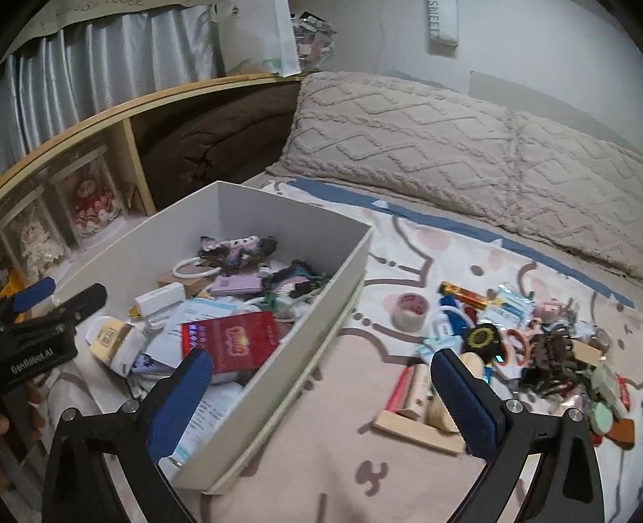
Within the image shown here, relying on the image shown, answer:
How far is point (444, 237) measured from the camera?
426 mm

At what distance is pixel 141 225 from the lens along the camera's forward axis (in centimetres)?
27.9

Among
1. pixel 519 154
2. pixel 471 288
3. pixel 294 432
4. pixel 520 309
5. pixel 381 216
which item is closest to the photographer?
pixel 294 432

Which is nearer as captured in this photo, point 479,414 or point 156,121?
point 479,414

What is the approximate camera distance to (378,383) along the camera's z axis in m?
0.26

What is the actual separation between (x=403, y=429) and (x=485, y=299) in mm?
228

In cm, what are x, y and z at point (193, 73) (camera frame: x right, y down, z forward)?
(-45.7, -68.5, 67.0)

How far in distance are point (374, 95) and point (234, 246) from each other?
578 mm

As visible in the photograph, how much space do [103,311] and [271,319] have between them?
243 millimetres

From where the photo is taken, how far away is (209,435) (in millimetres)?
114

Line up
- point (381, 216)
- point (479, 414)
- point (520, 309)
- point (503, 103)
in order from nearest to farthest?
point (479, 414)
point (520, 309)
point (381, 216)
point (503, 103)

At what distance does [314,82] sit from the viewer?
2.207 feet

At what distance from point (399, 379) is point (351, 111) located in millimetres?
655

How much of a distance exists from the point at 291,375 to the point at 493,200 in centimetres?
60.6

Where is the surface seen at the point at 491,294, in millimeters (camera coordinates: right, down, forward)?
(259, 46, 332)

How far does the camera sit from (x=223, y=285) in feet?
1.04

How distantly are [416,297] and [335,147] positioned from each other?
18.99 inches

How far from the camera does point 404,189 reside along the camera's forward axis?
60.7cm

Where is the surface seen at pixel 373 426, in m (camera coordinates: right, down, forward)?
(0.051, 0.160, 0.214)

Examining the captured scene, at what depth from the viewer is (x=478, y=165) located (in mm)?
535

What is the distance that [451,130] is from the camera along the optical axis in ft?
1.80

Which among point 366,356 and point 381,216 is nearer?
point 366,356

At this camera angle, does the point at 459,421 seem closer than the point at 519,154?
Yes
